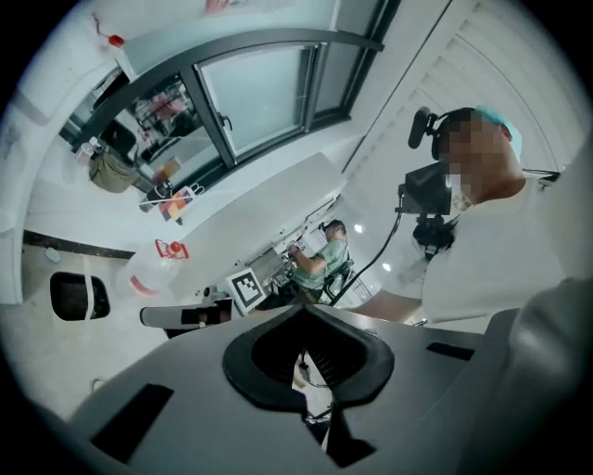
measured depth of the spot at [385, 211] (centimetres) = 241.2
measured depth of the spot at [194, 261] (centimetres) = 100.2
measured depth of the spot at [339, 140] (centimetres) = 138.8
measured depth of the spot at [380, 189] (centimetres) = 222.2
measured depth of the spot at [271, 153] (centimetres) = 124.3
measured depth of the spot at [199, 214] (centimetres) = 106.2
